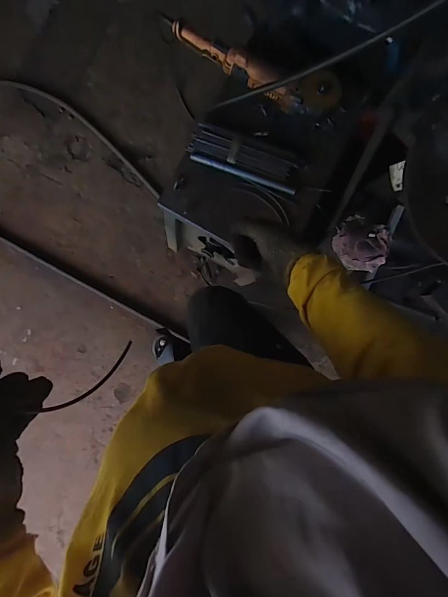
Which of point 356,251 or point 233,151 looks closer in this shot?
point 233,151

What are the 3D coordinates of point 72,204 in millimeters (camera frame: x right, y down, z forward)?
(-545, -338, 1223)

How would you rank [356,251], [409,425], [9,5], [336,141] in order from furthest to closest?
[9,5] → [356,251] → [336,141] → [409,425]

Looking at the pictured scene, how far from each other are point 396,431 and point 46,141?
141.9cm

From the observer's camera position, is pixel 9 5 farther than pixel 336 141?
Yes

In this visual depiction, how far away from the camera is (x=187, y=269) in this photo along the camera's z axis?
4.268ft

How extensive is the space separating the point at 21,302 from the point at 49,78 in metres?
0.81

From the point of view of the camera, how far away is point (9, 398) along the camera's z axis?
34.6cm

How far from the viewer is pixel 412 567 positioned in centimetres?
14.0

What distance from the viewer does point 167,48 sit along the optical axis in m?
1.23

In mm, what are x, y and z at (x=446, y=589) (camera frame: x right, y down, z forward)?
(85, 112, 131)

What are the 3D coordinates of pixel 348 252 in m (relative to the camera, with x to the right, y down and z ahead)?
(0.414, -0.154, 1.130)

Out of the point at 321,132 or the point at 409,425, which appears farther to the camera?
the point at 321,132

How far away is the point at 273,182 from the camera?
76.9cm

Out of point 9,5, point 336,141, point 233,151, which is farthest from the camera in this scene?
point 9,5

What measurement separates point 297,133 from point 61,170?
2.824 ft

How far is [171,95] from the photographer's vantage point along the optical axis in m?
1.27

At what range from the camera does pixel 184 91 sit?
128.9cm

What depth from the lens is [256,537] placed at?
181 mm

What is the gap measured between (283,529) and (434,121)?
530 mm

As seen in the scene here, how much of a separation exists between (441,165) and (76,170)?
1.17m

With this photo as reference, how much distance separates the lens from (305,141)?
81.8 centimetres

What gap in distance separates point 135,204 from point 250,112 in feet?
2.02
